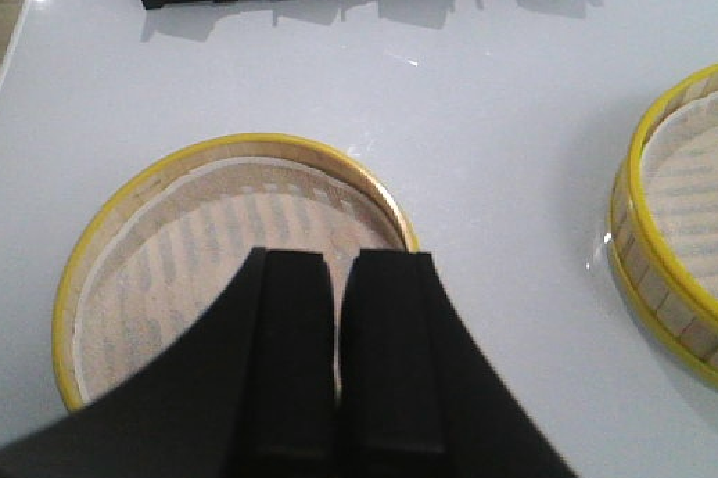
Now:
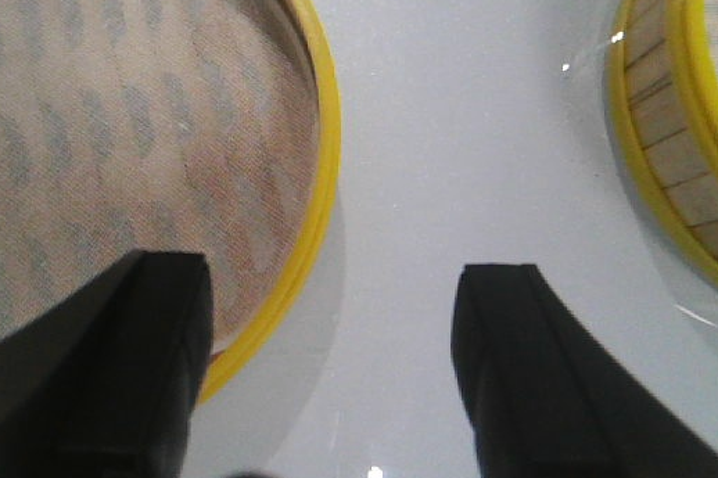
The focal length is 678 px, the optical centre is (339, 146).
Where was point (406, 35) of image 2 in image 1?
[465, 228]
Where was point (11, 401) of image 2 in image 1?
on the gripper
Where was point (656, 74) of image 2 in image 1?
[627, 234]
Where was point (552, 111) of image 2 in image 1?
[572, 270]
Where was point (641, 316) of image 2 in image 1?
[658, 410]
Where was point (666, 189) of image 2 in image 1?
[654, 313]
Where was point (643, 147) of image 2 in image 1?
[634, 286]
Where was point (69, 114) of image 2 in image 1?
hidden
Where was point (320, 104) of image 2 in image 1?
hidden
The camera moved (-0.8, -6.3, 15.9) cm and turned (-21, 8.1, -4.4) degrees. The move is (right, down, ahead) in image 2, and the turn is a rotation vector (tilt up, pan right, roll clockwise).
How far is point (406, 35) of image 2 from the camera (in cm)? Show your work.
Same point in image 1: (465, 228)
Lens distortion: small
Corrected for the turn = (465, 228) rotated by (21, -8.1, 4.4) degrees = (371, -18)
Disparity in y = -18 - 35 = -53 px
Pixels from centre = -18 - 146 = -164 px
Depth = (focal length * move down - pixels from centre * move ahead) / disparity = (678 * (-6.3) - (-164) * 15.9) / (-53) = (-4271.4 - (-2607.6)) / (-53) = -1663.8 / (-53) = 31.4 cm
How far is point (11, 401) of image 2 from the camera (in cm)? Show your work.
Same point in image 1: it moves with the camera, so can't triangulate
Estimated depth ~ 7.1 cm
